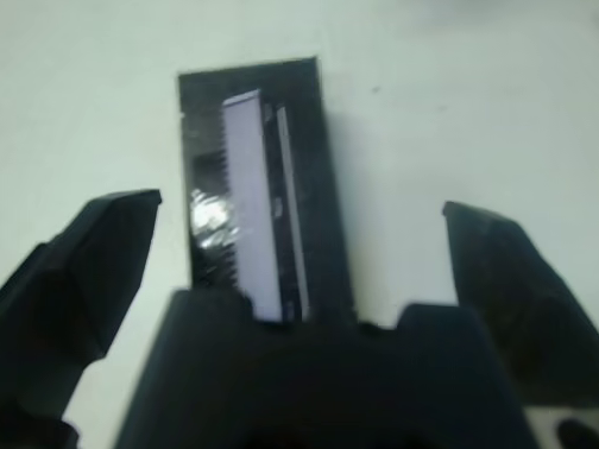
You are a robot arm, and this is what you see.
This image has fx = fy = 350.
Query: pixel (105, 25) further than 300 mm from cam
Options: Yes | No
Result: No
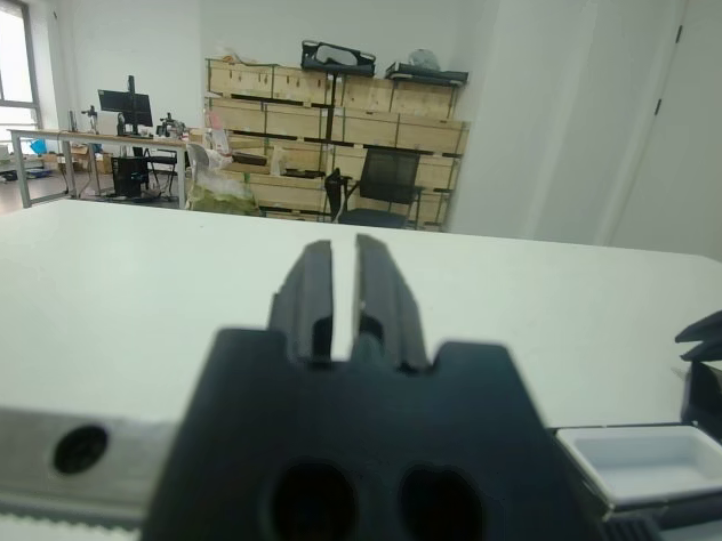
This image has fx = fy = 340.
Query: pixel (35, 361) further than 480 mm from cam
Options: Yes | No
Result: No
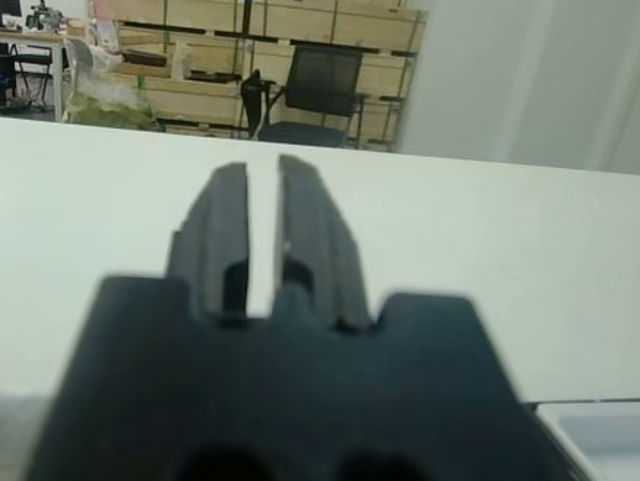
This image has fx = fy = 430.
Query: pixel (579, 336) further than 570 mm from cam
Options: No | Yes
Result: No
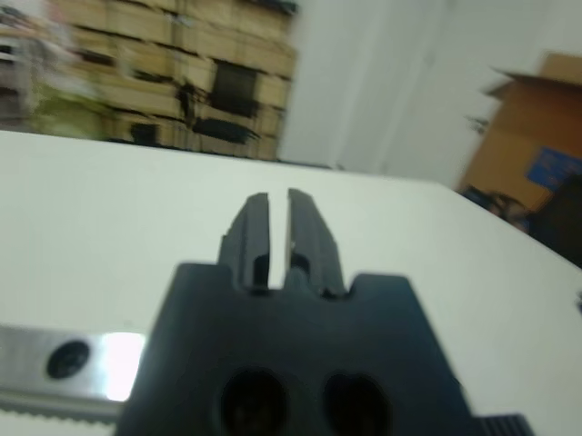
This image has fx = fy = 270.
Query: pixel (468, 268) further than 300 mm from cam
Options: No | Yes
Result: Yes
